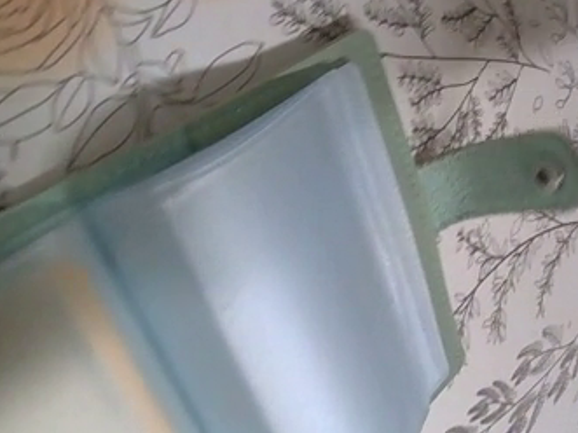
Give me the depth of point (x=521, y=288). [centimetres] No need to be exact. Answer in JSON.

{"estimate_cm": 23}

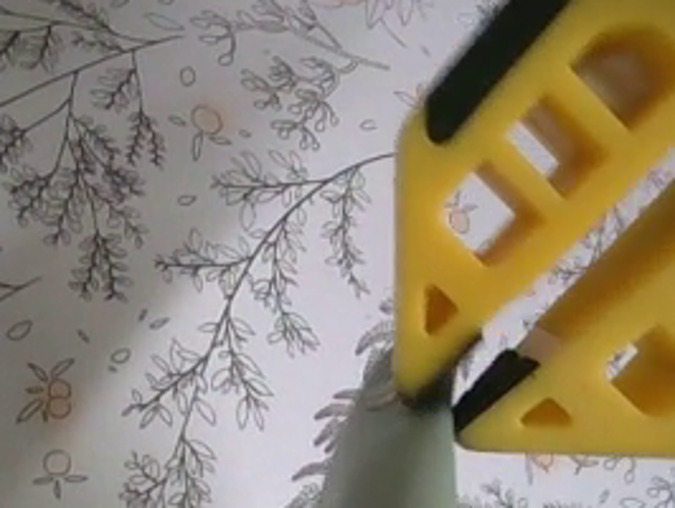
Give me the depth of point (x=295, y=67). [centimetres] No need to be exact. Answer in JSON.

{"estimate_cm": 31}

